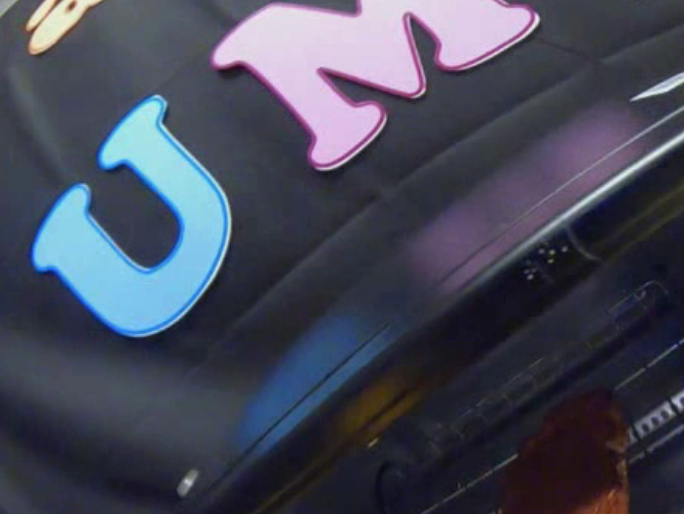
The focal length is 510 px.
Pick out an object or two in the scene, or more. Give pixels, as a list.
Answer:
- black toaster oven [624, 261]

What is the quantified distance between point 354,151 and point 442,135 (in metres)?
0.114

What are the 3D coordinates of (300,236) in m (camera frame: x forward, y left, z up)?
(0.683, 0.057, 0.032)

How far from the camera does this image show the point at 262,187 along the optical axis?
68.6 centimetres

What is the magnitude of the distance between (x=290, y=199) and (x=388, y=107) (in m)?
0.182

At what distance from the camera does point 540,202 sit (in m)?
0.121

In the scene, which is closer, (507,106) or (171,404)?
(507,106)

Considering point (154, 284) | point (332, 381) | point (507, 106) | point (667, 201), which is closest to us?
point (667, 201)

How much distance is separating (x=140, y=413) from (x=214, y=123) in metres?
0.490

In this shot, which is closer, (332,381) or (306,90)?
(332,381)

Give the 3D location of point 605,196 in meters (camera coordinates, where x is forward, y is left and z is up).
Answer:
(0.094, -0.052, 0.016)

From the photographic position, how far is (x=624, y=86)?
57.9cm

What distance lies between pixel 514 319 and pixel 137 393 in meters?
0.760

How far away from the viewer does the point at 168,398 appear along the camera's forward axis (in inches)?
28.67

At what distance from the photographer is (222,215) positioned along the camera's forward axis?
2.285ft

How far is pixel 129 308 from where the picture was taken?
730 millimetres

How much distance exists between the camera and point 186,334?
71.9 cm

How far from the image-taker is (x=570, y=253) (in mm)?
96
